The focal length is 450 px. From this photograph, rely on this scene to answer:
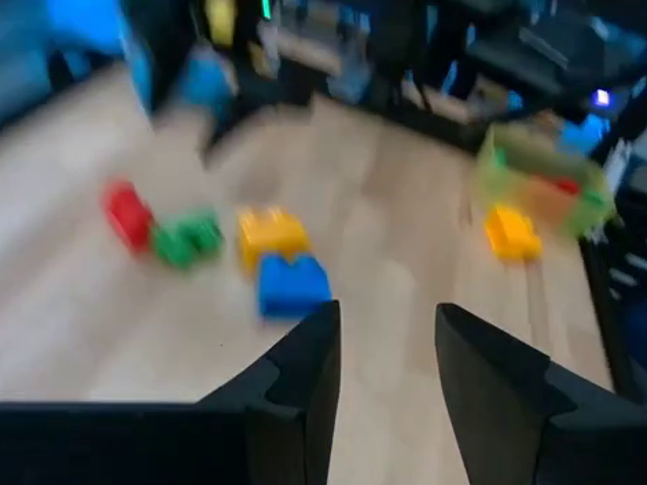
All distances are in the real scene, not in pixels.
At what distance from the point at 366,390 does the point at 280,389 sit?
350mm

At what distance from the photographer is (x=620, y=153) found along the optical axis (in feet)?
2.165

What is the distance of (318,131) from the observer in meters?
0.660

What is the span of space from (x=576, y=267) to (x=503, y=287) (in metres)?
0.147

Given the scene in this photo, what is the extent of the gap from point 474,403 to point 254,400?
0.042 meters

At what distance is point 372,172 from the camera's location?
2.045 ft

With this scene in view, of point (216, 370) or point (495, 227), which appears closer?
point (216, 370)

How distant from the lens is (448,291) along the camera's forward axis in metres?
0.502

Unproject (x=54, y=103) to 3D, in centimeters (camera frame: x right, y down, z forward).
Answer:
(-32.9, -17.0, 55.1)

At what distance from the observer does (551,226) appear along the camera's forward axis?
2.085 ft

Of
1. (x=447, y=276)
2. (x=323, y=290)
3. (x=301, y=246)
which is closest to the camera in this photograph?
(x=323, y=290)

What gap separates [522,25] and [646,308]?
0.713 metres

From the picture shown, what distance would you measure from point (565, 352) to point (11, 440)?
548 millimetres

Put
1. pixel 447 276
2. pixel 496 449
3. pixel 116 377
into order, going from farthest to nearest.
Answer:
pixel 447 276 → pixel 116 377 → pixel 496 449

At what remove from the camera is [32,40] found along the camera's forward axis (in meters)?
0.606

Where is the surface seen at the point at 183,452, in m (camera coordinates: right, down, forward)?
(-0.011, 0.017, 0.036)

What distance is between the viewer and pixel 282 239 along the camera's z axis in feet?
1.466

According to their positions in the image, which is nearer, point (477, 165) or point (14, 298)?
point (14, 298)

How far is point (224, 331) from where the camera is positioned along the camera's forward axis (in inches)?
15.69

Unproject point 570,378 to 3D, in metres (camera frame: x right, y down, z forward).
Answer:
(0.037, 0.021, 0.066)

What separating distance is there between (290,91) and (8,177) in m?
0.322

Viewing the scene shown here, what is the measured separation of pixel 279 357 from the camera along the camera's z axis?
75 millimetres

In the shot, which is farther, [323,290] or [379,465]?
[323,290]
